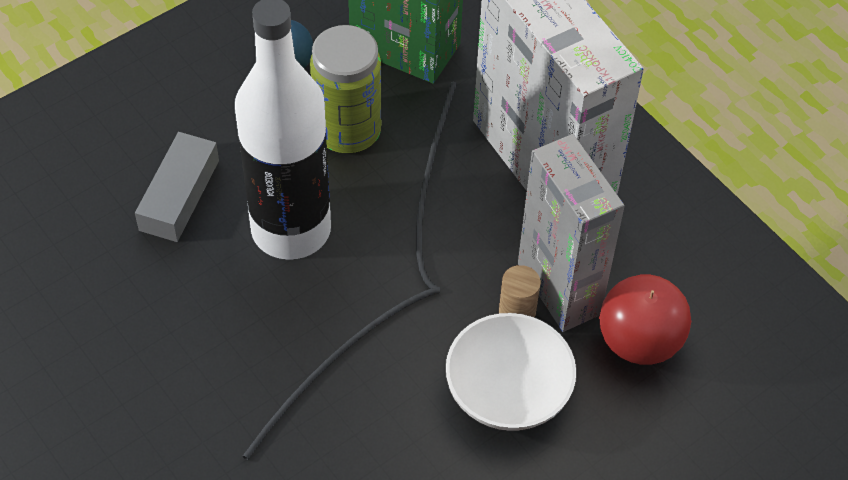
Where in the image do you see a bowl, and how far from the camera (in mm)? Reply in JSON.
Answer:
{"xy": [510, 371], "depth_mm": 1403}

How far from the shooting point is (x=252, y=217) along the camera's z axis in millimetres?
1443

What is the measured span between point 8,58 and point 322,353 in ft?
4.885

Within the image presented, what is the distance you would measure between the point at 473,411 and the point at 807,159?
140.8 cm

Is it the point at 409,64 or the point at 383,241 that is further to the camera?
the point at 409,64

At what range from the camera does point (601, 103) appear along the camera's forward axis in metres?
1.339

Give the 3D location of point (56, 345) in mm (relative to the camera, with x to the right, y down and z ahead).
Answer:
(-331, 95, 1414)

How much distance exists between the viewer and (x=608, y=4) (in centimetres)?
279.6

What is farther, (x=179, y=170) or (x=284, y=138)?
(x=179, y=170)

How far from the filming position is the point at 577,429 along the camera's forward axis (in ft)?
4.517

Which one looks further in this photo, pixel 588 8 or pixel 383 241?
pixel 383 241

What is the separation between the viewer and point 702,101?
2.677 meters

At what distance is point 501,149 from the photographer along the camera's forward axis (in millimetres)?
1530

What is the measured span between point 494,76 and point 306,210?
0.220 m

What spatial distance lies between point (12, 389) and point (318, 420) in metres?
0.273

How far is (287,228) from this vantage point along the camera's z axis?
142.7 cm

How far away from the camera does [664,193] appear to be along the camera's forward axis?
152.0 centimetres

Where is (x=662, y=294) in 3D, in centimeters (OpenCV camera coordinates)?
(20.8, 4.8, 137.0)
